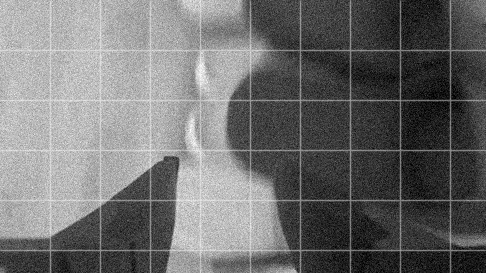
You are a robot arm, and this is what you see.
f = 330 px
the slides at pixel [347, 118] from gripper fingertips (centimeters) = 16.9
